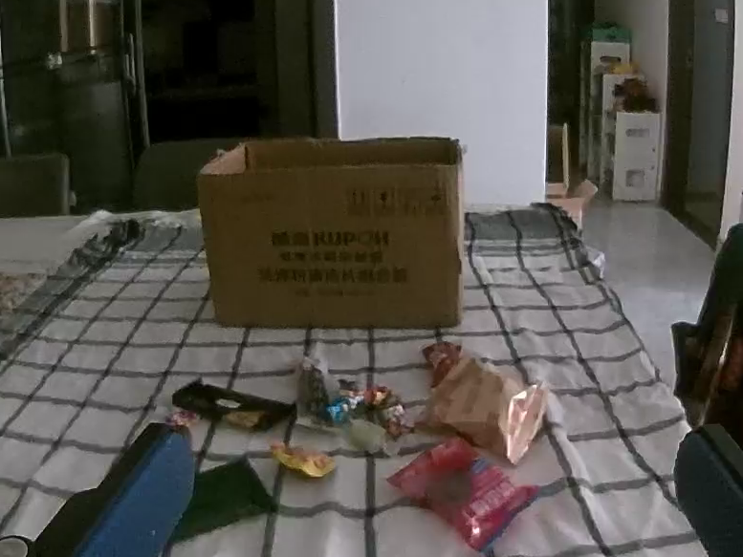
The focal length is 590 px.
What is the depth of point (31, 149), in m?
1.797
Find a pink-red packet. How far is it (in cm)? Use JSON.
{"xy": [449, 480], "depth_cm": 31.6}
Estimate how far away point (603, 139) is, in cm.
378.2
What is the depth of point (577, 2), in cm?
425.9
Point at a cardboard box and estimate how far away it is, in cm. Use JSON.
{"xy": [316, 234], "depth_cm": 49.5}
